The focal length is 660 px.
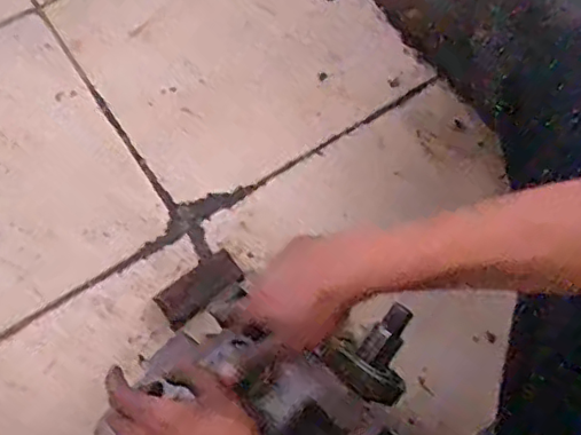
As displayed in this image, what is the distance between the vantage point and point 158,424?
46.2 centimetres

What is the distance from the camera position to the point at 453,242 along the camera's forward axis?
417mm

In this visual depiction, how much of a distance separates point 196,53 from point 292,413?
1.835 feet

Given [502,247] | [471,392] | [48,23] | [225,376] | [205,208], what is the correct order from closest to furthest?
[502,247] < [225,376] < [471,392] < [205,208] < [48,23]

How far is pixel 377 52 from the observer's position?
0.888 m

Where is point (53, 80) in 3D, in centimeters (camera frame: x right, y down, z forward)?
(-31.5, -18.2, 86.4)

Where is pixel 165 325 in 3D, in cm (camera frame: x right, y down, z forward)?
(-14.1, 12.2, 73.8)

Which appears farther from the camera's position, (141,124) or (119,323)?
(141,124)

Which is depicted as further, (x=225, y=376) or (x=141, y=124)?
(x=141, y=124)

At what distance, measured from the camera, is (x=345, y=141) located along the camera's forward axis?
33.10 inches

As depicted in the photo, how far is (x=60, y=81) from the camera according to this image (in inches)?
33.95

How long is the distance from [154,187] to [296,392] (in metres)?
0.389

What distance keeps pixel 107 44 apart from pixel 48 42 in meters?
0.079

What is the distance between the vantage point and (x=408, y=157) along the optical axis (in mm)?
831

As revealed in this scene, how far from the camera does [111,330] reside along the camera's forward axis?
736 mm

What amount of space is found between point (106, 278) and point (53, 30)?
37.4cm

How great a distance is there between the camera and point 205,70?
2.894 ft

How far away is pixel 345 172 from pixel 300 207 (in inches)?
2.97

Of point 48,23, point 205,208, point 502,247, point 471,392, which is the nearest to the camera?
point 502,247

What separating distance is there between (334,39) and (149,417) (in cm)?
59.9

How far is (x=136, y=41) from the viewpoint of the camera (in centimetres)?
89.9

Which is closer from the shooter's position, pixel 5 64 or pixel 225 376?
pixel 225 376

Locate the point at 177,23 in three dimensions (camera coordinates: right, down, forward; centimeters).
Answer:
(-15.8, -27.0, 90.8)
